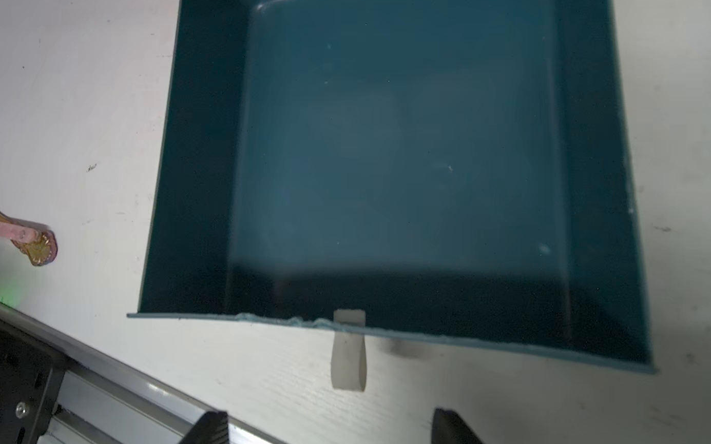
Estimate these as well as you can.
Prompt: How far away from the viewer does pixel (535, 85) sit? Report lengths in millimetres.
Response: 180

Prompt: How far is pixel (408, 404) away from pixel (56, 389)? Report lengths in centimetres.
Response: 24

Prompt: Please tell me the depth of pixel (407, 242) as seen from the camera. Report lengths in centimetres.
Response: 18

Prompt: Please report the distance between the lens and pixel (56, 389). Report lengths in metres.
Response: 0.22

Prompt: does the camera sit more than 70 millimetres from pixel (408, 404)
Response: Yes.

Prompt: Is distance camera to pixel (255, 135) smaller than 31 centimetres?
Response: Yes.

